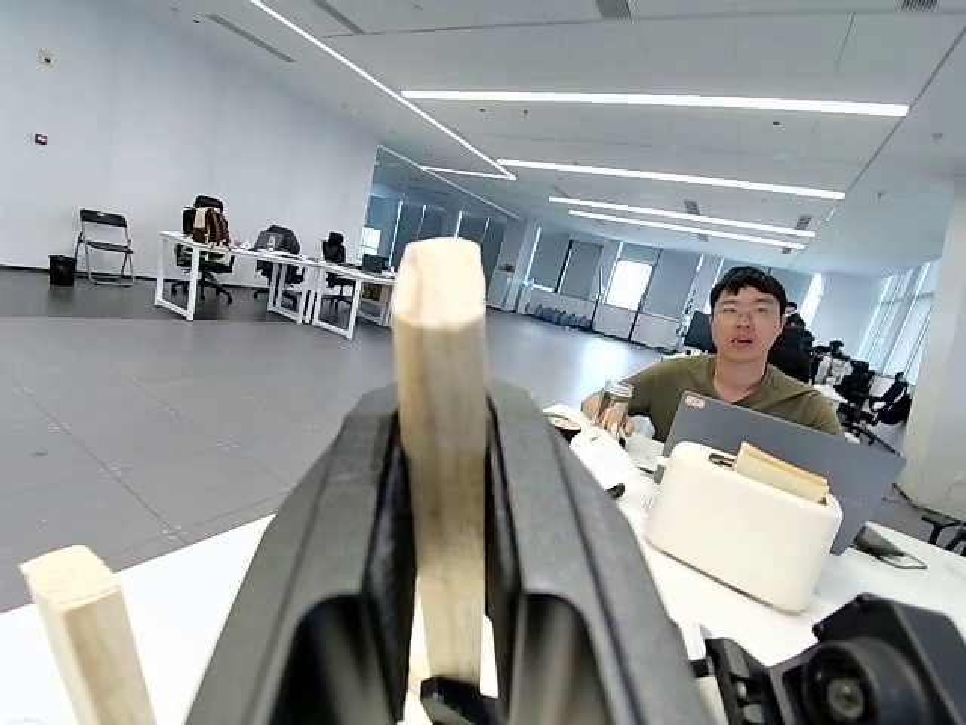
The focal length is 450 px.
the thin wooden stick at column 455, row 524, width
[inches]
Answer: 0.5 inches or so.
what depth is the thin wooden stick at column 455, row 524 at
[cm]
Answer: It's about 7.9 centimeters away.
